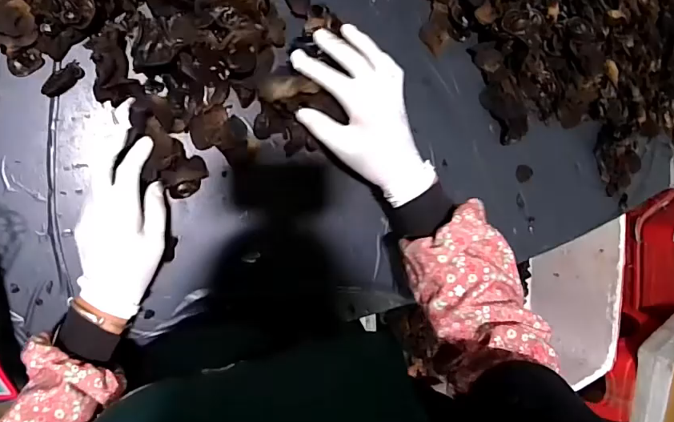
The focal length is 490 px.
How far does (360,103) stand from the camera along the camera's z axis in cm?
44.9

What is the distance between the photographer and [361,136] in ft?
1.481

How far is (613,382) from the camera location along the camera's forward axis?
4.223 feet

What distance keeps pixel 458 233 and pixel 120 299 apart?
301 millimetres

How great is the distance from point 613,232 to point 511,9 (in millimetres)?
634

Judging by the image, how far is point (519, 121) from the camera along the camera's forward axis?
0.578 metres

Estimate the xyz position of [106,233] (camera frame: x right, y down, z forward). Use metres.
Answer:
(-0.191, 0.022, 0.378)

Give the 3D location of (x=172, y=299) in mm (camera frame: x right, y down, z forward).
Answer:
(-165, 93, 480)

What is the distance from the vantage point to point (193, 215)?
480 millimetres

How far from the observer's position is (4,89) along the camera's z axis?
0.399m

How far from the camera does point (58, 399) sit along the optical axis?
32.8 cm

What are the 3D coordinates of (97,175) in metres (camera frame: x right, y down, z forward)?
(-0.198, -0.028, 0.373)

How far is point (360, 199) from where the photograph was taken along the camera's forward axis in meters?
0.543

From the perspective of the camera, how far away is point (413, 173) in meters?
0.470
